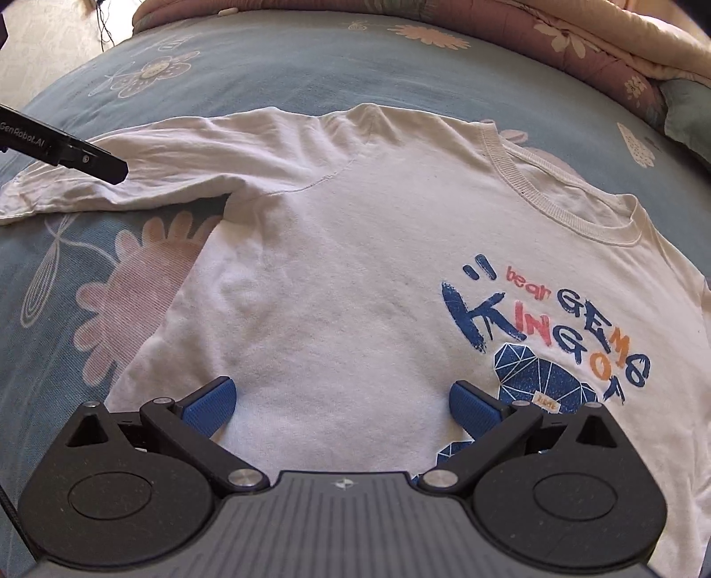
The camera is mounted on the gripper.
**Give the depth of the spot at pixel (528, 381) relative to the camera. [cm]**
around 14.7 centimetres

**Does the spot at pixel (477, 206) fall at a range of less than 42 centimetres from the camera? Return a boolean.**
true

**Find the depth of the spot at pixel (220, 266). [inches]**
around 6.9 inches

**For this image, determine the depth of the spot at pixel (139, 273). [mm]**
around 182 millimetres

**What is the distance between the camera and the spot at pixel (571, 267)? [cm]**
around 18.2 centimetres

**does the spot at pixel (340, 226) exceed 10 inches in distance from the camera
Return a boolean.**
false

